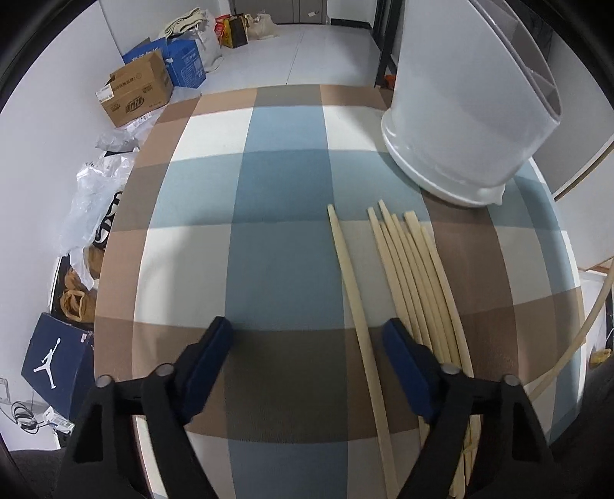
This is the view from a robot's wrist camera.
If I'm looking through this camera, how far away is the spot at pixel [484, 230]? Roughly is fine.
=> 14 cm.
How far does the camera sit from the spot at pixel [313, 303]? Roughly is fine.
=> 12 cm.
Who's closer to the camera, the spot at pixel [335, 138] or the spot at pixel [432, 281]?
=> The spot at pixel [432, 281].
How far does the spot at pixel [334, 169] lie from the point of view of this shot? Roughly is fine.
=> 15 cm.
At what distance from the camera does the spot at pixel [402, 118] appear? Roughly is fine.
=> 12 cm.
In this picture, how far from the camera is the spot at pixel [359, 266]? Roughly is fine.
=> 13 cm.
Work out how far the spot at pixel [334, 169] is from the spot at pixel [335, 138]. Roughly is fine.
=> 3 cm.
